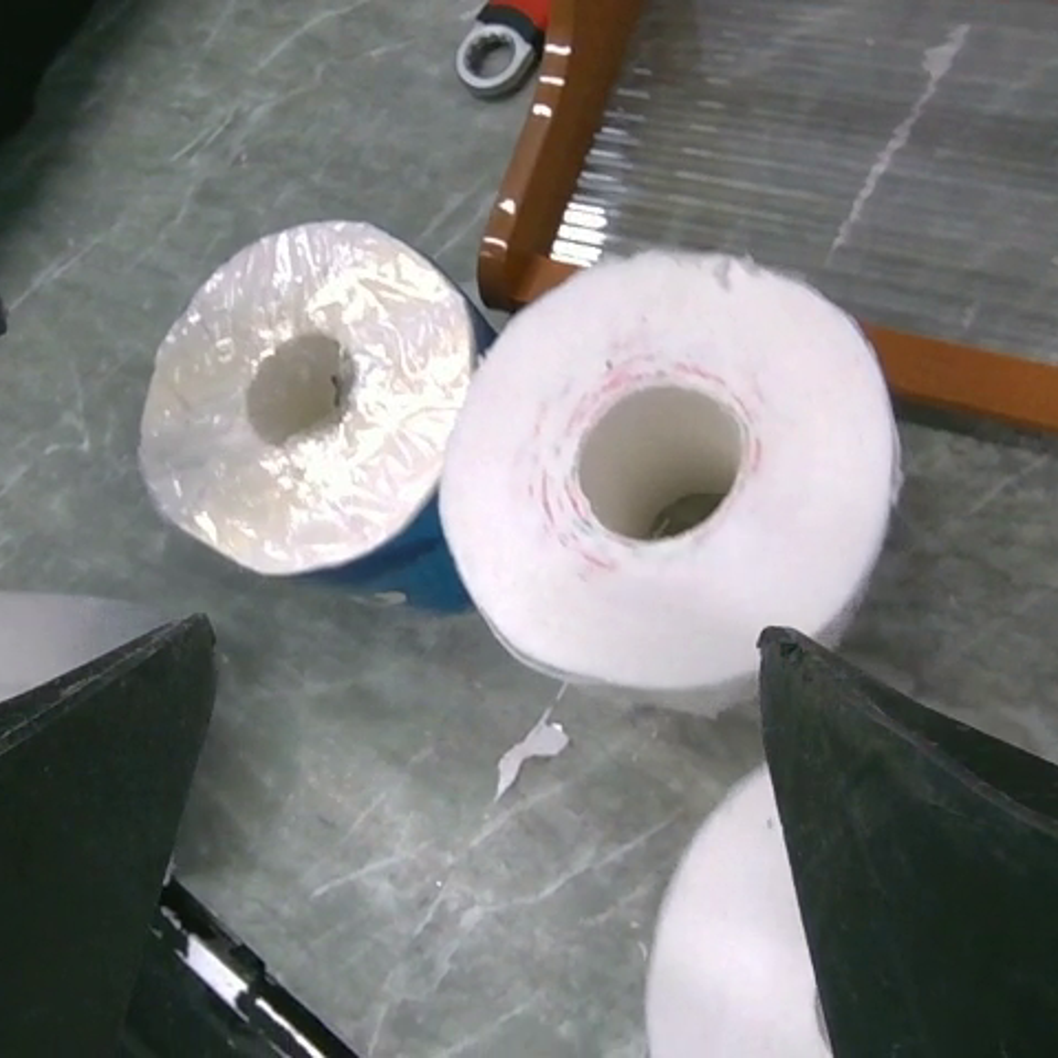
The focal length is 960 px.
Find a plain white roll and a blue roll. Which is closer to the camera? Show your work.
Plain white roll: pixel (675, 386), depth ~ 23.5 cm
Blue roll: pixel (325, 342), depth ~ 28.3 cm
Comparison: 23.5 < 28.3
Closer to the camera: plain white roll
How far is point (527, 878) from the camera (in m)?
0.334
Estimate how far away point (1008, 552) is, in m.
0.311
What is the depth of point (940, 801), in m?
0.083
